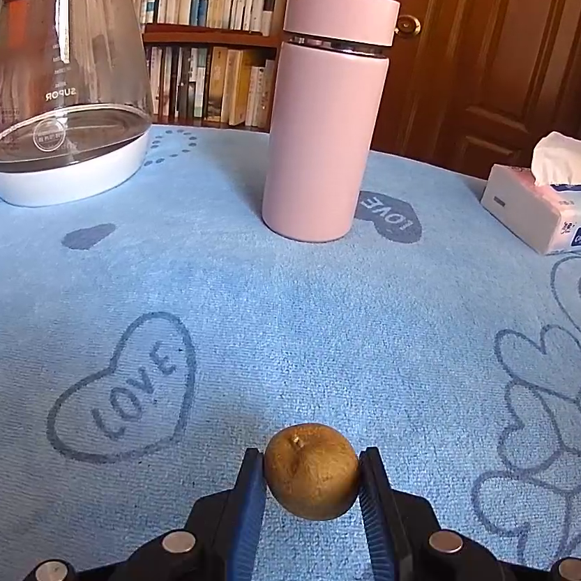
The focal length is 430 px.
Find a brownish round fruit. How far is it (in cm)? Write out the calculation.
Position in the image: (310, 462)
Opposite edges: (311, 423), (311, 519)
Size in pixels = 519 - 423 = 96 px
Real size ≈ 2.6 cm
Distance from the camera = focal length × real size / size in pixels = 430 × 2.6 / 96 = 11.6 cm
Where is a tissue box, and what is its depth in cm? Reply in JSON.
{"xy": [561, 216], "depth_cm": 29.9}
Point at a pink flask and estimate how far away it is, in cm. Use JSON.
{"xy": [337, 42], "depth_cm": 18.4}
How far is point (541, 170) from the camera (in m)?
0.319
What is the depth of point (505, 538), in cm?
14.5
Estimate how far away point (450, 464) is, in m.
0.167
